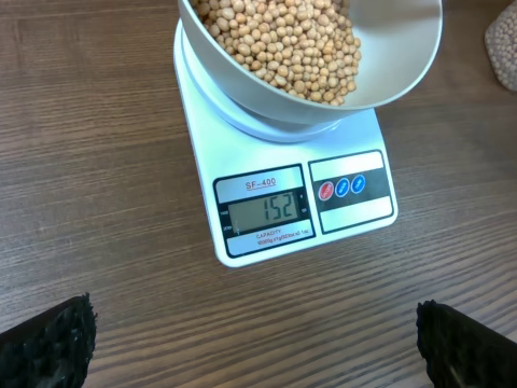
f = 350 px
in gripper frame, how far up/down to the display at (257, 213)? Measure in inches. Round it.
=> Move 2 inches down.
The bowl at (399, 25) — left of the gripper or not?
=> Nope
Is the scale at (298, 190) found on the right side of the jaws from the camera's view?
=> Yep
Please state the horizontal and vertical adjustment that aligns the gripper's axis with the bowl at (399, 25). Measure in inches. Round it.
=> The gripper should go 4 inches right and 3 inches up.
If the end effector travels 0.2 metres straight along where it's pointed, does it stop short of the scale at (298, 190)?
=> Nope
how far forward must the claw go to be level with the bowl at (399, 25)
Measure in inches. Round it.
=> Roughly 8 inches ahead of the tips.
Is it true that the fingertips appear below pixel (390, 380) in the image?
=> Nope.
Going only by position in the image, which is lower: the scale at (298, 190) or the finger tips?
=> The finger tips are lower in the image.
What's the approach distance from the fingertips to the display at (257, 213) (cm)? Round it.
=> The display at (257, 213) is 14 centimetres ahead.
